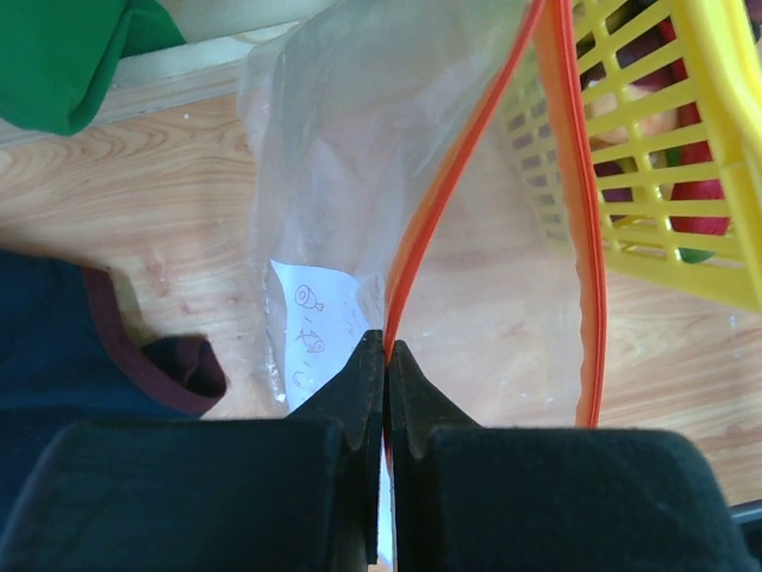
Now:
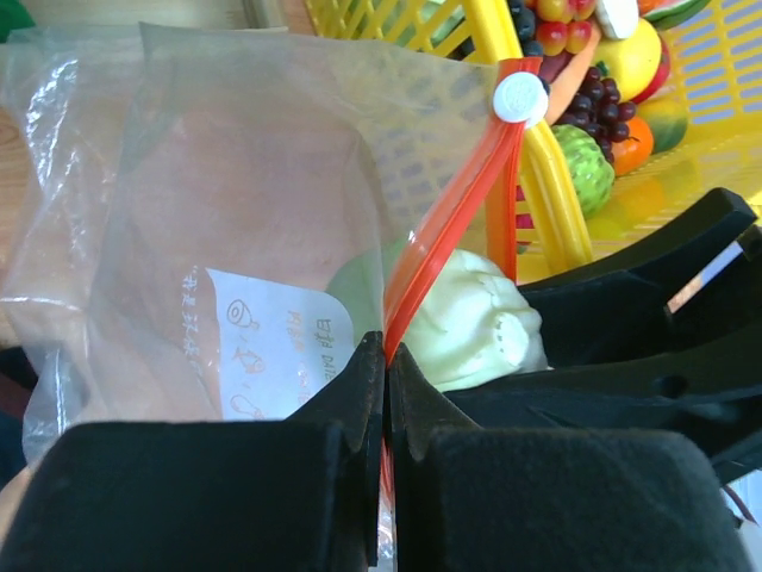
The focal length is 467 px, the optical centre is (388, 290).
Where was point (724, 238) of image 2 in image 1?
moved
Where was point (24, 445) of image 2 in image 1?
hidden
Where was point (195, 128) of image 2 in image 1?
[322, 118]
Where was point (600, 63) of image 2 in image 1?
out of view
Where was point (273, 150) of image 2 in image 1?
[401, 138]
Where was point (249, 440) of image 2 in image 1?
on the gripper
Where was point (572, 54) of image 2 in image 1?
out of view
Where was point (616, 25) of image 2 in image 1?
out of view
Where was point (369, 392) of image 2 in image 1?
on the gripper
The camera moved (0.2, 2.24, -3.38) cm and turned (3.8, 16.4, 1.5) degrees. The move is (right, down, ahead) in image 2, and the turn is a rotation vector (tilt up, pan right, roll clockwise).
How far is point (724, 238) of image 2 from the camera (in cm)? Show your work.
Same point in image 1: it moved, so can't triangulate
Depth by eye ≈ 16.9 cm
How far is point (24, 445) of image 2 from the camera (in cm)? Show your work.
Same point in image 1: hidden, so can't triangulate
Depth by eye ≈ 28.9 cm
